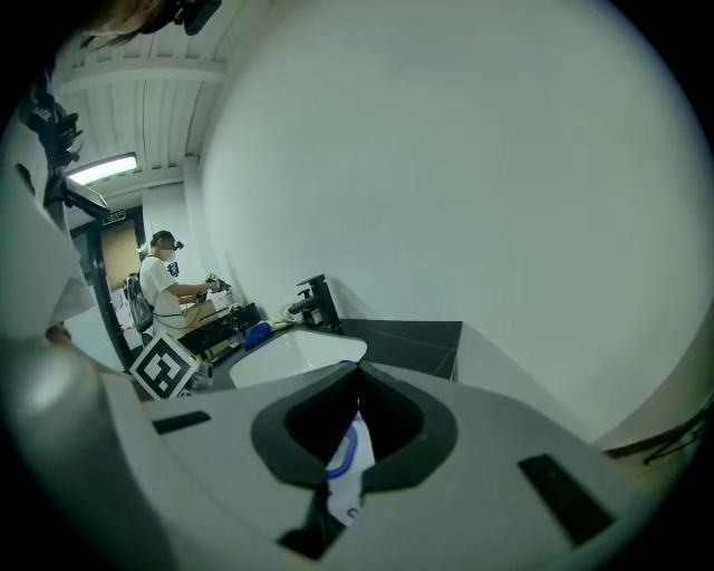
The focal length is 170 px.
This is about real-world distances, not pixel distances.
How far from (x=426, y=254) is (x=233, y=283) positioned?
5.334ft

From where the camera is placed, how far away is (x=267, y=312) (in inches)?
39.74

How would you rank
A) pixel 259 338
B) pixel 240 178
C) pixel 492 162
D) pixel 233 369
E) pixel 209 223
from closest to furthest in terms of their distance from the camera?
pixel 492 162
pixel 233 369
pixel 259 338
pixel 240 178
pixel 209 223

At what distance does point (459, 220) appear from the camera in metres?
0.296

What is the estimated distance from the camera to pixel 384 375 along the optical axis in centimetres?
8.6

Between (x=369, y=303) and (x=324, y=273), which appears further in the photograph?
(x=324, y=273)

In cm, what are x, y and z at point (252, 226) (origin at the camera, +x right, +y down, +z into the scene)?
(-56.9, -30.5, 80.1)

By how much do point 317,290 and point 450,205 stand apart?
434 mm

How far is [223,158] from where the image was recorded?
33.68 inches

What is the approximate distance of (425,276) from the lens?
37.7 centimetres

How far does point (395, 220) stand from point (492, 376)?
0.472 m

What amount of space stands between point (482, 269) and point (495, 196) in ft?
0.474

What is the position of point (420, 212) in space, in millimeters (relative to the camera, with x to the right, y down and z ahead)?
(134, -153, 336)

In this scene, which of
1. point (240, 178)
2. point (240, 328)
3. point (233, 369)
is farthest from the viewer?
point (240, 328)

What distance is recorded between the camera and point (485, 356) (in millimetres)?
336

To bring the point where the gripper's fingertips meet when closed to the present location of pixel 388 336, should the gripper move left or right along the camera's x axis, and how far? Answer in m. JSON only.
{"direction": "right", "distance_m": 0.083}

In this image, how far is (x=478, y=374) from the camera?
14.09 inches

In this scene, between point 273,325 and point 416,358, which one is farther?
point 273,325

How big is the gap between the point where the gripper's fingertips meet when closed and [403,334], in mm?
314

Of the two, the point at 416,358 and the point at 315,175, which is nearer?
the point at 416,358

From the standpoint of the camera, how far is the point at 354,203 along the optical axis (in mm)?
422

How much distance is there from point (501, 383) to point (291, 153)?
95.8cm

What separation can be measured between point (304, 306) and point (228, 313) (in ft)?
2.740

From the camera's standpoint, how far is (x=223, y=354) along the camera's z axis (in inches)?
20.20

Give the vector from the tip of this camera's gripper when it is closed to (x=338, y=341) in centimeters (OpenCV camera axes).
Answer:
(-5.1, 12.3, 38.0)

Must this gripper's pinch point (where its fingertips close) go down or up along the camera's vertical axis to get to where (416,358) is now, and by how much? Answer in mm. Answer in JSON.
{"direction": "down", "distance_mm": 89}

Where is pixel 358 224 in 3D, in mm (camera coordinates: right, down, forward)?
(2, -157, 436)
